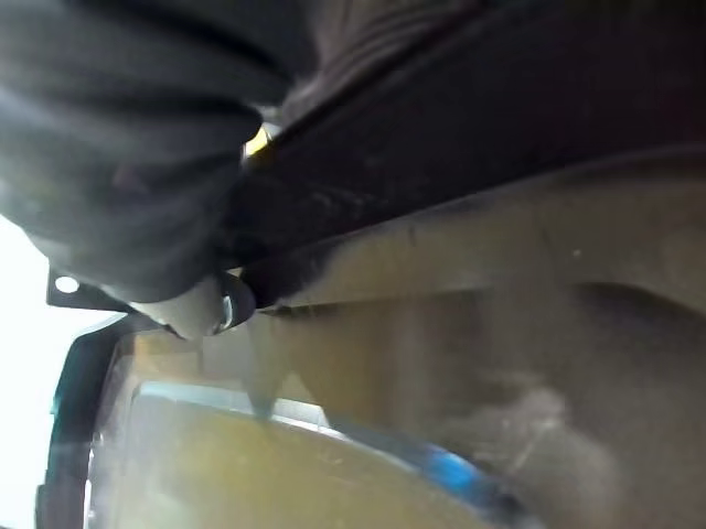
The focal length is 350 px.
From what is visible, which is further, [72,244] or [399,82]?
[399,82]

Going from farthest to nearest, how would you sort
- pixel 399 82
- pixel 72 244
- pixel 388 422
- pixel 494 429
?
1. pixel 388 422
2. pixel 494 429
3. pixel 399 82
4. pixel 72 244

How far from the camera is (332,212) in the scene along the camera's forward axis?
0.297ft

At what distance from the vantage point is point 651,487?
0.074 meters

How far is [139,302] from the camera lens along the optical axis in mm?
78

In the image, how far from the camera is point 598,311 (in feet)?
0.308

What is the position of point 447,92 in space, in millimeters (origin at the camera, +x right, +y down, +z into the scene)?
(28, -48, 88)

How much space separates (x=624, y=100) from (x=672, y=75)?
0.016m

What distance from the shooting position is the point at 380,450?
135 millimetres

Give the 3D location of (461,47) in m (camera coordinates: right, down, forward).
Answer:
(0.029, -0.054, 0.081)

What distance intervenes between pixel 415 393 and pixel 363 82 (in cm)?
9.6

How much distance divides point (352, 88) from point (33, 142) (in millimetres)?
51

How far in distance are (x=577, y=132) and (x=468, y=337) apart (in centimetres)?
6.3

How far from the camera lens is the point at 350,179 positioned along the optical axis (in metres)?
0.085

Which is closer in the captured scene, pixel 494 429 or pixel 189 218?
pixel 189 218

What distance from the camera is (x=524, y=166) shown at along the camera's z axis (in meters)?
0.106

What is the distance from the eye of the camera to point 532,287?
0.104 m

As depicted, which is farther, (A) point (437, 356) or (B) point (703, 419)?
(A) point (437, 356)

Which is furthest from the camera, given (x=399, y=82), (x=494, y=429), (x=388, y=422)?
(x=388, y=422)

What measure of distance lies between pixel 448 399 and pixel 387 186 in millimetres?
71

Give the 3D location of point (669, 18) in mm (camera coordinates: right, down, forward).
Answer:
(63, -50, 64)

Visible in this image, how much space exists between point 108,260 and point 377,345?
0.278 ft

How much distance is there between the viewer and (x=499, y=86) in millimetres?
87
